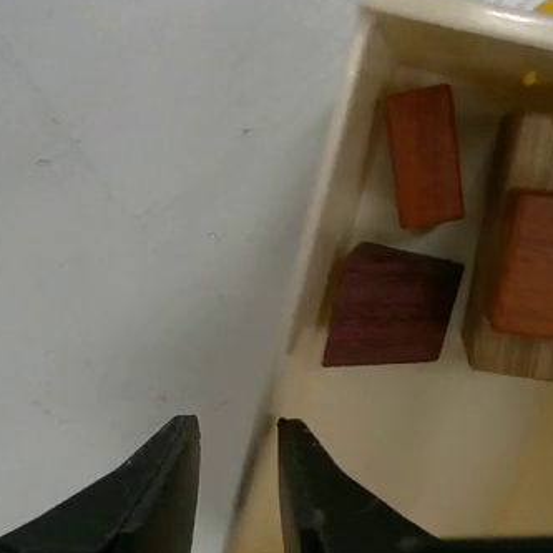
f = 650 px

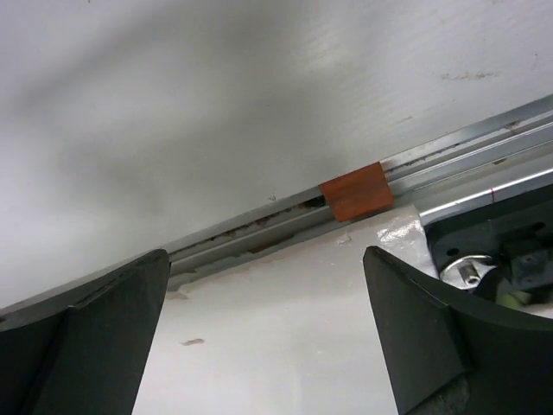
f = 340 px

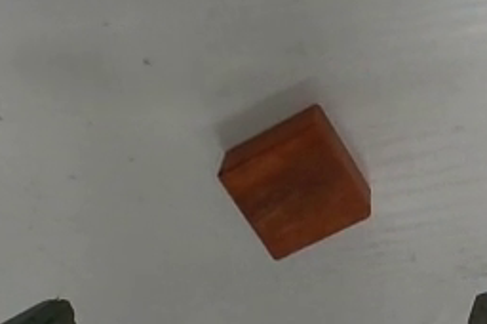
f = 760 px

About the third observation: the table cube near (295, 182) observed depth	18.9 centimetres
